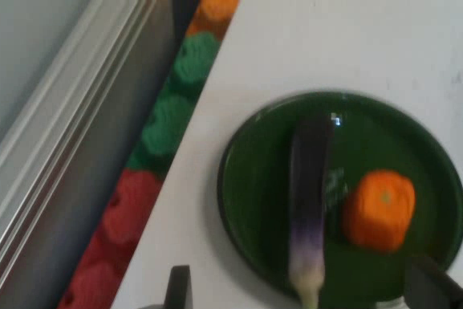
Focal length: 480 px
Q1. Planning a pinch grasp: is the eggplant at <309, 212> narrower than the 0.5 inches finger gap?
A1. no

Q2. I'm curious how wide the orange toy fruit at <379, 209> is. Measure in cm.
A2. 5.8 centimetres

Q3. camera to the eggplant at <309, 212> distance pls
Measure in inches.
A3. 16.5 inches

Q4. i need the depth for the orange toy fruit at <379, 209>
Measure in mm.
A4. 422 millimetres

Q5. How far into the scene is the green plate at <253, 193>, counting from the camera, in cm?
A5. 47.1 centimetres

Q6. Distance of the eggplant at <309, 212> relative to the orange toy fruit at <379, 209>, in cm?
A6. 6.1 centimetres

